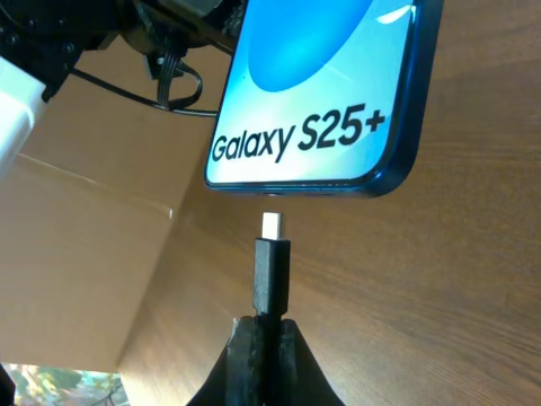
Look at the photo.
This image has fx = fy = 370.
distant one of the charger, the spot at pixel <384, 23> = the charger
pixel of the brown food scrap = not in frame
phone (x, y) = <317, 103>
